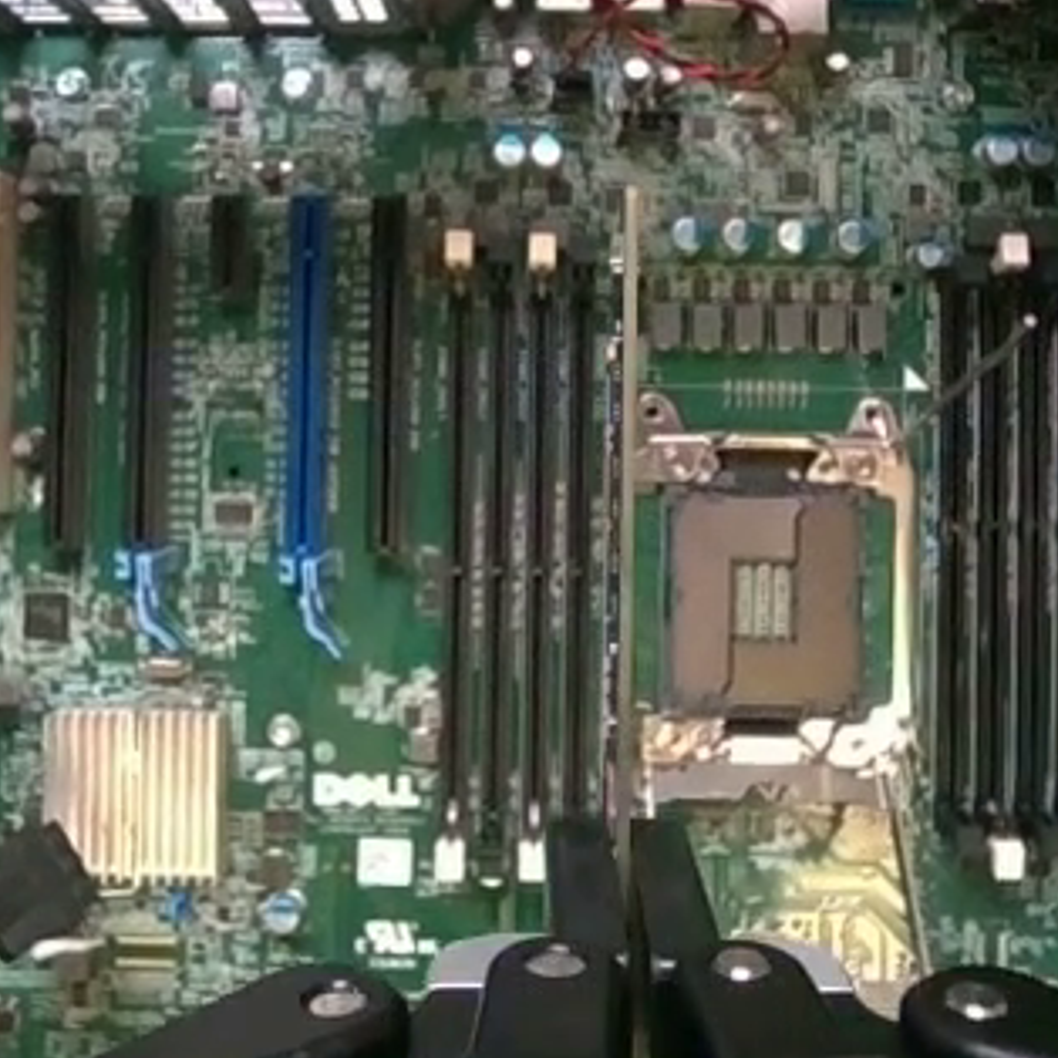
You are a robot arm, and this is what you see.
Prompt: Looking at the picture, what's the actual width of the processor chip @ (766, 567) (mm)?
Response: about 48 millimeters

